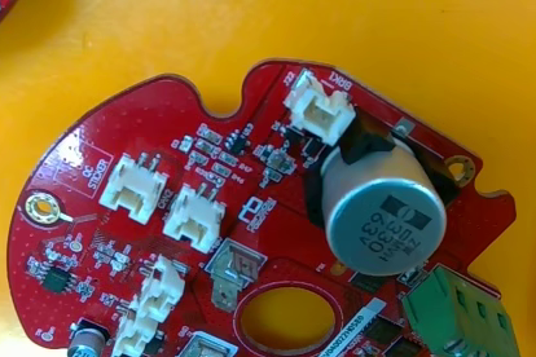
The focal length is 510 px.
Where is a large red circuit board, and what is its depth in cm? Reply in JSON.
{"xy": [172, 119], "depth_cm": 8.4}
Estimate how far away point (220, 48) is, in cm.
9.4
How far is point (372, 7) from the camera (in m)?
0.091
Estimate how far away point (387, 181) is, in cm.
7.1
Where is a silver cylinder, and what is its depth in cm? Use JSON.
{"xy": [386, 212], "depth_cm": 7.4}
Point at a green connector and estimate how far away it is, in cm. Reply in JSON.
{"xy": [452, 318], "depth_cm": 8.7}
